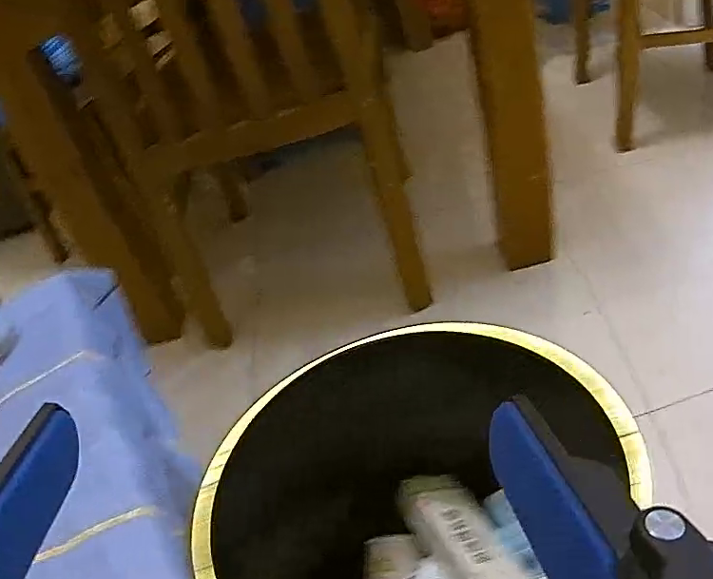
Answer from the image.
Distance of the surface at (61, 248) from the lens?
~142.6 cm
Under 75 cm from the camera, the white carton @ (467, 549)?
yes
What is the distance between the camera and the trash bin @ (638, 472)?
~27.6 cm
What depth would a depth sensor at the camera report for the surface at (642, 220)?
~107.9 cm
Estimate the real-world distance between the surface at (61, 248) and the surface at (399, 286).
~93.1 cm
